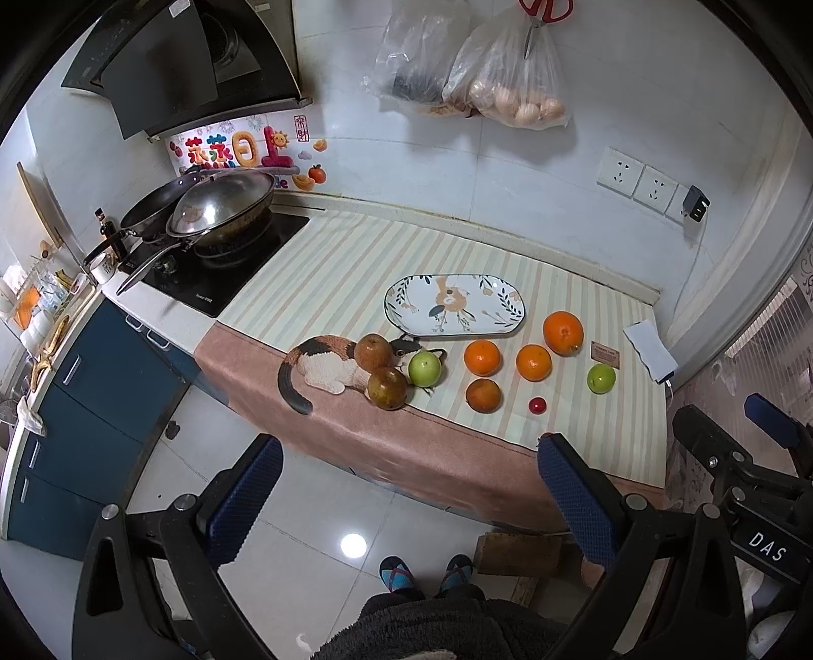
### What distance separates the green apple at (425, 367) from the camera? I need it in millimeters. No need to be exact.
488 millimetres

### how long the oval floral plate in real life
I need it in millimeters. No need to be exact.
282 millimetres

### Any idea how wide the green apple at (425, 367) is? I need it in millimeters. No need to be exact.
52 millimetres

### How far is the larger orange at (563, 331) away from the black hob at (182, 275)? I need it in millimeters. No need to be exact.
958 millimetres

